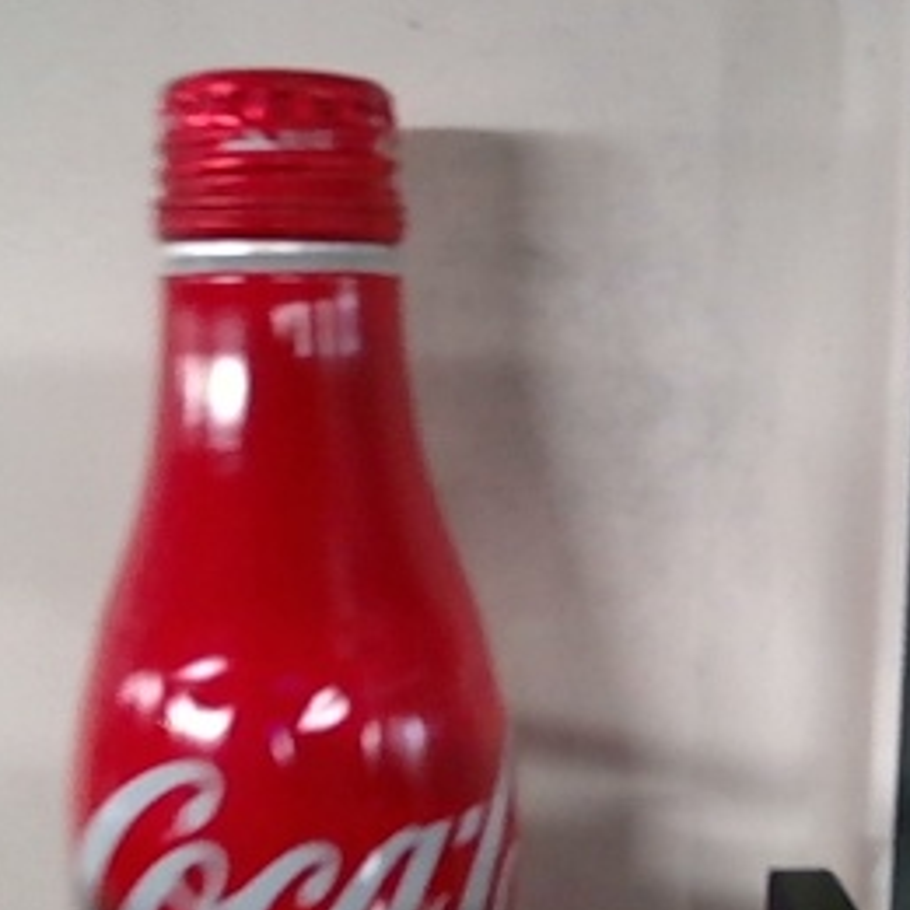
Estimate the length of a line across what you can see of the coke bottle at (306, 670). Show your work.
Real size ~ 4.6 cm
Endpoints: (92, 670), (491, 670)
Size in pixels = 491 - 92 = 399 px
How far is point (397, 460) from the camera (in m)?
0.154
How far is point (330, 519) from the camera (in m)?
0.148
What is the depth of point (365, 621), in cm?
14.7
